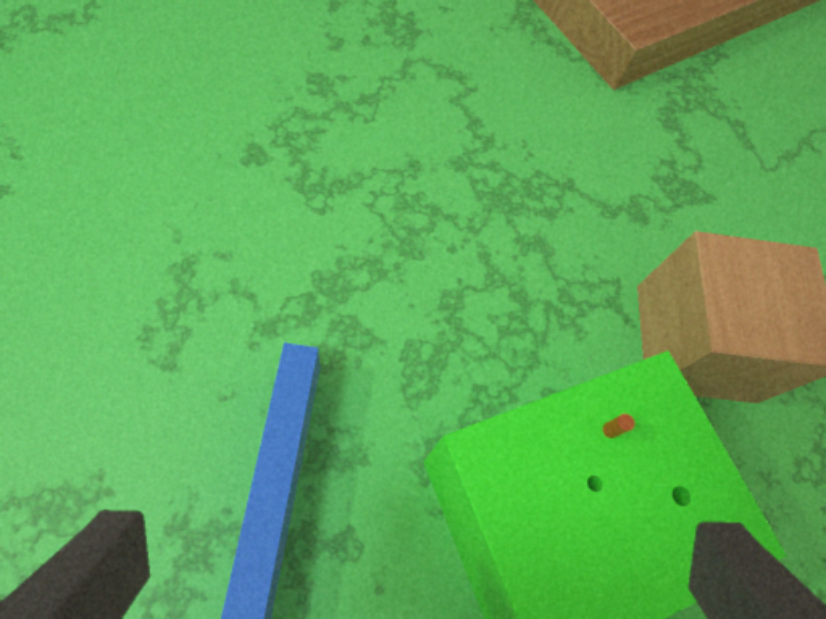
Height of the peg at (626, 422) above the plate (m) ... 0.011
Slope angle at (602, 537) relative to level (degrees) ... 0
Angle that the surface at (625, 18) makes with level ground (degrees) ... 0
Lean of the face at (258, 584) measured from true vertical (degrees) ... 90
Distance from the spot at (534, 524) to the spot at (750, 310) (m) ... 0.107
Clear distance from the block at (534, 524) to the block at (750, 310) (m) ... 0.014
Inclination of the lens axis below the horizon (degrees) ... 65
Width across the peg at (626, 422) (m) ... 0.005
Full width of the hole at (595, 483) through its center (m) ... 0.005
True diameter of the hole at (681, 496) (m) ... 0.006
